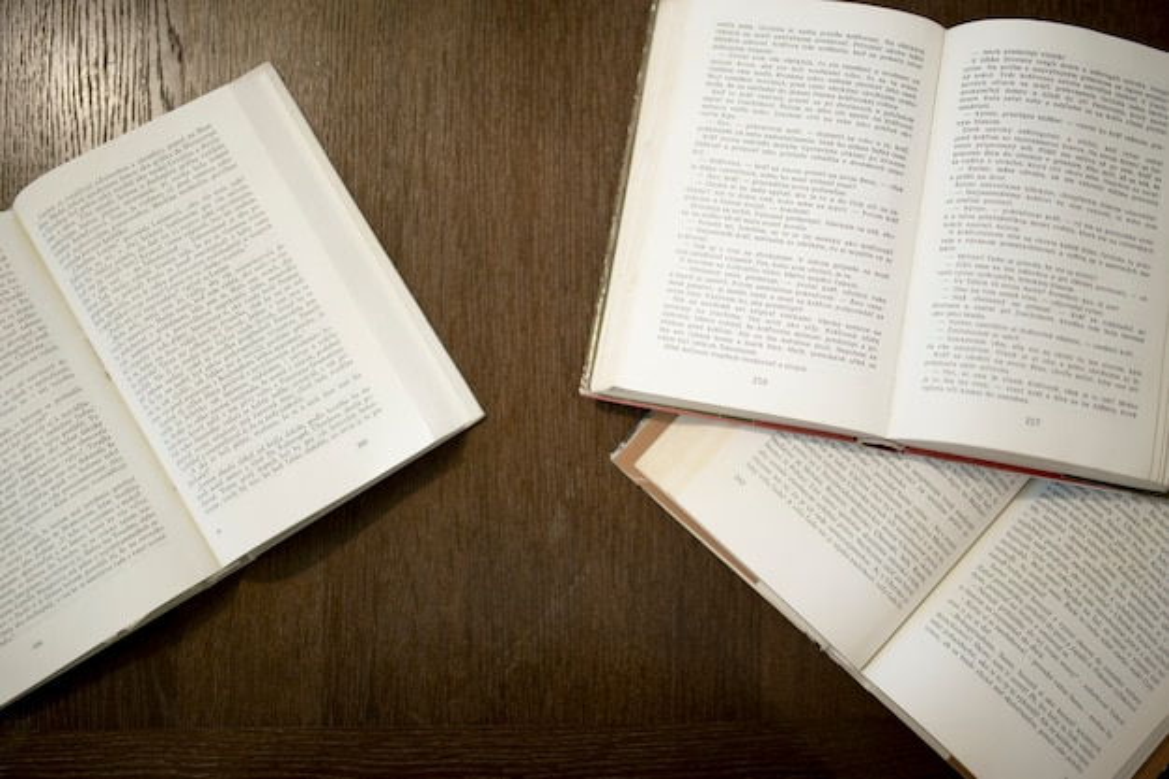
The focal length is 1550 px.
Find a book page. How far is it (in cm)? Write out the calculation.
Location: (238, 311)
Endpoints: (140, 127), (338, 501)
Span in the image = √((338 − 140)² + (501 − 127)²) = 423 px
True span ≈ 19.5 cm
Depth = focal length × true span / span in the image = 1550 × 19.5 / 423 = 71.5 cm
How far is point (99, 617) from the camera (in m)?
0.700
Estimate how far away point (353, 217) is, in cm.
72.4
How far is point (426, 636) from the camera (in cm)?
72.2
